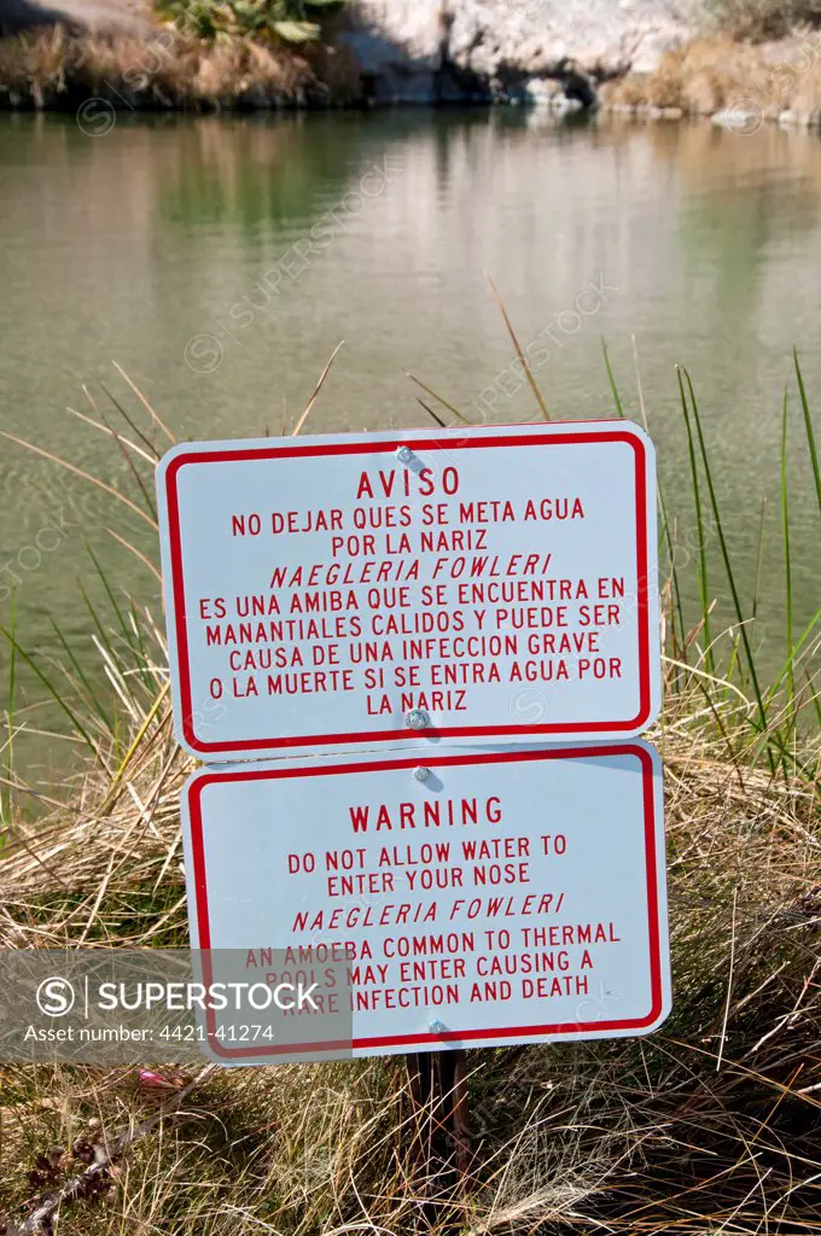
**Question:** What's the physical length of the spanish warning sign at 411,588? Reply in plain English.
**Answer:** I'd guess 46 cm.

